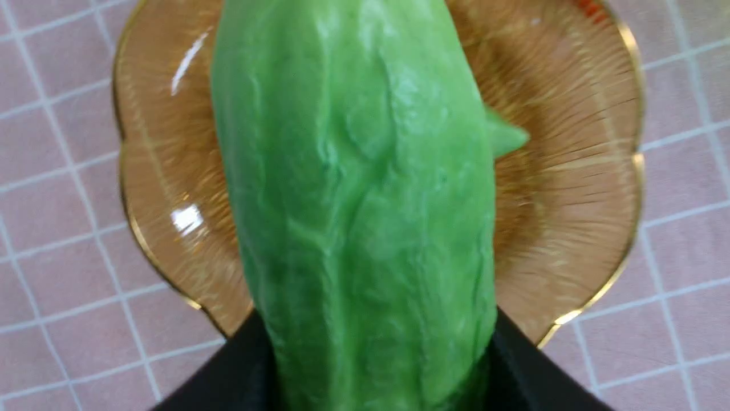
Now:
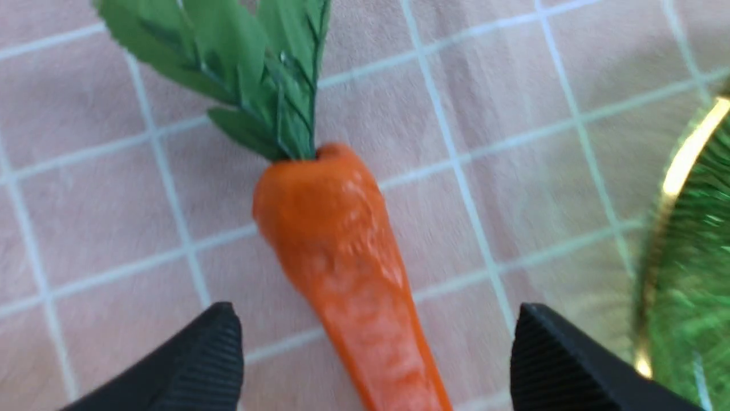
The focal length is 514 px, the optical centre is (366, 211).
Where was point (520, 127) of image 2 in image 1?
out of view
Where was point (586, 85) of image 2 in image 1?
out of view
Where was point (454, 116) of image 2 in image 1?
out of view
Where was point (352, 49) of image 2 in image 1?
out of view
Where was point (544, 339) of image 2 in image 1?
on the gripper
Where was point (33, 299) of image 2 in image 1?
out of view
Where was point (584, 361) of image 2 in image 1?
on the gripper
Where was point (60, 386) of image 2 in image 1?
out of view
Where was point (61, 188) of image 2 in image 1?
out of view
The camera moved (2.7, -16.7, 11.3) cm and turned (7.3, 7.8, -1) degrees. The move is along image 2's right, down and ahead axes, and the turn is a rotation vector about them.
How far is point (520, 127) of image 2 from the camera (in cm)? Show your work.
Match in image 1: out of view, so can't triangulate
Estimated depth ≈ 20.9 cm
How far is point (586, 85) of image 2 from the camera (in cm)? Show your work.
Match in image 1: out of view, so can't triangulate
Estimated depth ≈ 21.2 cm
